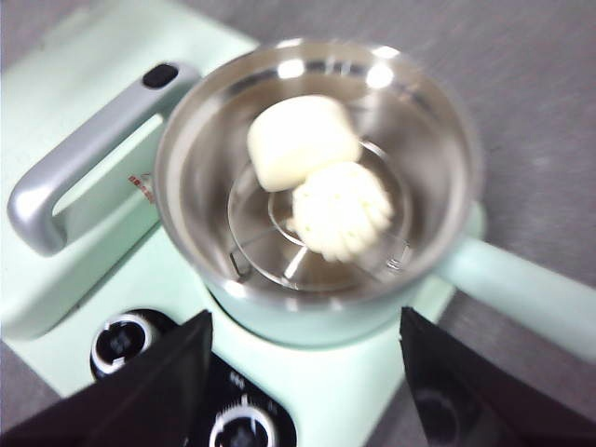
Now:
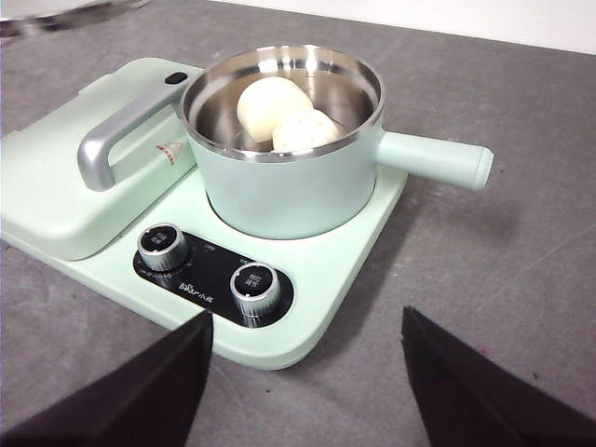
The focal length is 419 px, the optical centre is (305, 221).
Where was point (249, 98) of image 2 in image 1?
[264, 133]
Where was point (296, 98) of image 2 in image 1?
[336, 140]
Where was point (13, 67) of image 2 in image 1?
out of view
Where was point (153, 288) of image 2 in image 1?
hidden
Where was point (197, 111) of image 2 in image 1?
[185, 152]
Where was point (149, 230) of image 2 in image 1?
[108, 326]
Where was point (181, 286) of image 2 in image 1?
hidden
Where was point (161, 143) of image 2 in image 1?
[137, 174]
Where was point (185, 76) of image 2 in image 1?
[175, 72]
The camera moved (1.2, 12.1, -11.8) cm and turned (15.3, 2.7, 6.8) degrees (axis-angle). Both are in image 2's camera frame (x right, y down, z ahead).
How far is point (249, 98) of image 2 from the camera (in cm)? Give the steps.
In image 1: (264, 133)
Lens distortion: small
With the camera's turn undone = (264, 133) rotated by (-15.3, -2.7, -6.8) degrees = (241, 252)
Parallax in y = 252 - 98 = 154 px
Pixels from centre = 252 - 221 = 31 px
Depth = (focal length * move down - pixels from centre * move ahead) / parallax = (419 * 12.1 - 31 * (-11.8)) / 154 = (5069.9 - (-365.8)) / 154 = 5435.7 / 154 = 35.3 cm
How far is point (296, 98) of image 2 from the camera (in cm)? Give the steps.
In image 1: (336, 140)
Lens distortion: small
With the camera's turn undone = (336, 140) rotated by (-15.3, -2.7, -6.8) degrees = (313, 251)
Parallax in y = 251 - 98 = 153 px
Pixels from centre = 251 - 221 = 30 px
Depth = (focal length * move down - pixels from centre * move ahead) / parallax = (419 * 12.1 - 30 * (-11.8)) / 153 = (5069.9 - (-354)) / 153 = 5423.9 / 153 = 35.5 cm
